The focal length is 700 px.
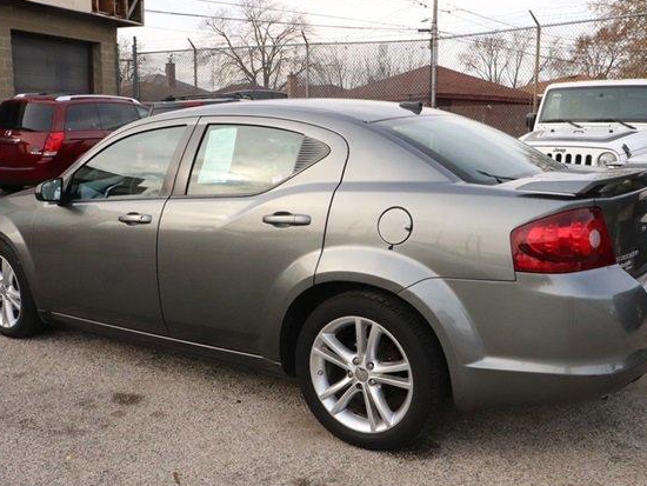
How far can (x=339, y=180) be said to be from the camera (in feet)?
10.6

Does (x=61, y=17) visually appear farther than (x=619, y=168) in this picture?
Yes

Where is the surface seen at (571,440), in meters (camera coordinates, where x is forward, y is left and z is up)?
(3.27, -1.16, -0.93)

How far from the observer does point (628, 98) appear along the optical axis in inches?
328

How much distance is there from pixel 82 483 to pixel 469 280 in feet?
6.00

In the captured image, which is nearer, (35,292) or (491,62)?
(35,292)

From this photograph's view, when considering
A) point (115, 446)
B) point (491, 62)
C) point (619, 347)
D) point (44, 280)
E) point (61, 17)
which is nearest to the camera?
point (619, 347)

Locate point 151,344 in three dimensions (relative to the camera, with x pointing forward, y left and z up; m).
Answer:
(3.95, 0.98, -0.57)

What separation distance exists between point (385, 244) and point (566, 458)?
4.16ft

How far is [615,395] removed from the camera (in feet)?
12.3

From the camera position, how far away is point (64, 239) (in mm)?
4202

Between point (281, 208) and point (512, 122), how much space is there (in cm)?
1533

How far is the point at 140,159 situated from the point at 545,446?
2.67 m

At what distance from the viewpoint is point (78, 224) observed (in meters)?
4.14

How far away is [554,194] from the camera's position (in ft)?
9.19

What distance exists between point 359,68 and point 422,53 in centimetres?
179

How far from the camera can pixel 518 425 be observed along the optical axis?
3.43m

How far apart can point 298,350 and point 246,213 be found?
2.34ft

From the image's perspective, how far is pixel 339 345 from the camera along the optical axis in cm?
321

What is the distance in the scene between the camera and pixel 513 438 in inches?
130

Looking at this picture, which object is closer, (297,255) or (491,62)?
(297,255)

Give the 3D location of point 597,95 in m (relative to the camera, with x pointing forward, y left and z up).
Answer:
(8.46, -3.31, 1.78)

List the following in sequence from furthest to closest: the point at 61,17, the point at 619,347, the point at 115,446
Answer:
the point at 61,17 → the point at 115,446 → the point at 619,347
